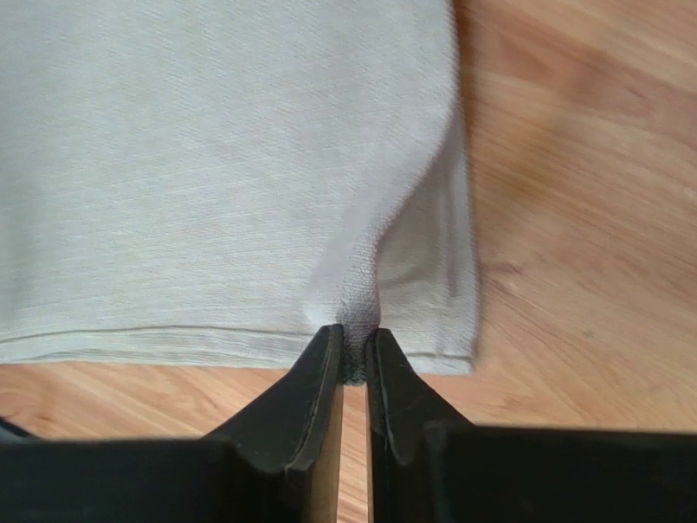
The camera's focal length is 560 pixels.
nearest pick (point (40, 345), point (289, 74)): point (289, 74)
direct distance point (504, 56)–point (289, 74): 0.062 metres
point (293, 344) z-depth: 0.209 metres
